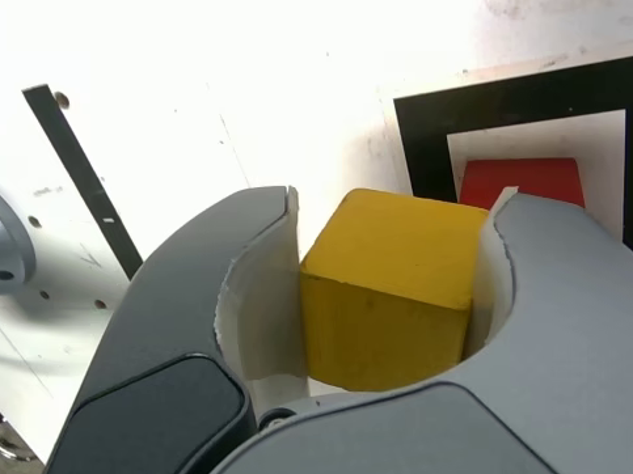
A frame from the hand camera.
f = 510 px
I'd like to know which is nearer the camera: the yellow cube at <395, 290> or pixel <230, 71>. Closer: the yellow cube at <395, 290>
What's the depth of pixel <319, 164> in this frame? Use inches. It's about 9.1in away.
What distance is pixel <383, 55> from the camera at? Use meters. Its depth is about 0.196m.
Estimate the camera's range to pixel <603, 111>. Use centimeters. Maybe 18.4cm.
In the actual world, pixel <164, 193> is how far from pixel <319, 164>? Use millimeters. Around 91mm, point to point.
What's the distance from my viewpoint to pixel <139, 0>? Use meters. Depth: 0.214m.
